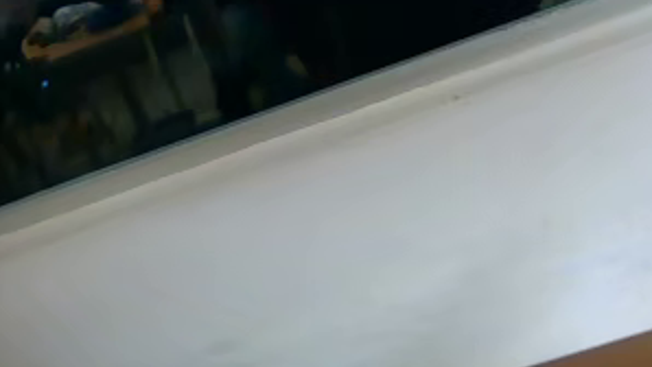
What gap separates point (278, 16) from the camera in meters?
0.647

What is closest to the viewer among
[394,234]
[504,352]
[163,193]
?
[163,193]

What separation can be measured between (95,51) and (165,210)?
0.156 m

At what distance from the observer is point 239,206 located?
665 millimetres

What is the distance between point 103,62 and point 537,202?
0.433 meters

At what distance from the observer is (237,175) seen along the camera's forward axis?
649 mm

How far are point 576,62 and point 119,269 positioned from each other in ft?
1.506

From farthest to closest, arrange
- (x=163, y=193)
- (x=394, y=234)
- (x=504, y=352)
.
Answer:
(x=504, y=352) > (x=394, y=234) > (x=163, y=193)

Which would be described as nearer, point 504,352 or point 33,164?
point 33,164

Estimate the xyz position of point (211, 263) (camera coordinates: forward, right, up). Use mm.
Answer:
(691, -114, -79)

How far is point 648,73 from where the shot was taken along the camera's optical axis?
66.4 centimetres

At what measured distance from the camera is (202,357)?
29.50 inches

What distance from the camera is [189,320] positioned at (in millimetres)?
721

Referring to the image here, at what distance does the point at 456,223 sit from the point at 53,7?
424 millimetres

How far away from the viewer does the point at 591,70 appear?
0.655 metres

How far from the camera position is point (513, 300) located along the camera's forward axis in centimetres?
77.7

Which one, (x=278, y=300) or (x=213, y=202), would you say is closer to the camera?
(x=213, y=202)

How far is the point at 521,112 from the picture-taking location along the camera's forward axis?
66.3cm

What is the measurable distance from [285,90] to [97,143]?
0.188 meters

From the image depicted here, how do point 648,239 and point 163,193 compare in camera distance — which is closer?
point 163,193

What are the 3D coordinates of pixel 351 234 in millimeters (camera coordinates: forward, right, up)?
(701, 23, -52)

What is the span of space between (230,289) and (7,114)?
0.892ft

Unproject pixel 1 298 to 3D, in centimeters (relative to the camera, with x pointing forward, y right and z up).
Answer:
(67.2, -32.3, -11.3)
